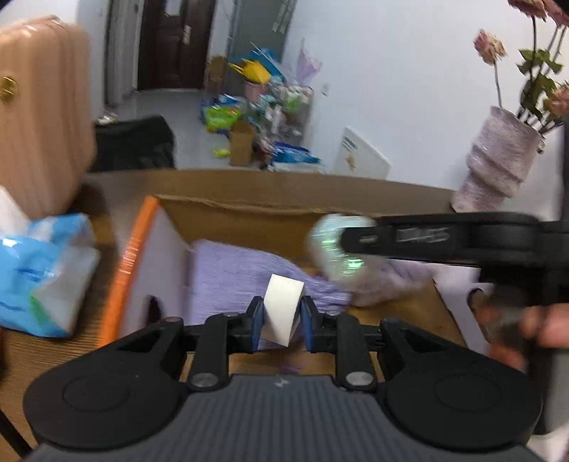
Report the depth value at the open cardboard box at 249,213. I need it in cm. 22.4 cm.
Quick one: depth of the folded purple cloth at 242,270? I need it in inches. 7.7 in.
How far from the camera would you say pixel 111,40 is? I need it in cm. 198.1 cm.
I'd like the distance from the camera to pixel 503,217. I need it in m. 0.085 m.
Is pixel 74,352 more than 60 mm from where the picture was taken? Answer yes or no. Yes.
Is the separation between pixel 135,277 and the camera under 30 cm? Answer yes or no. Yes.
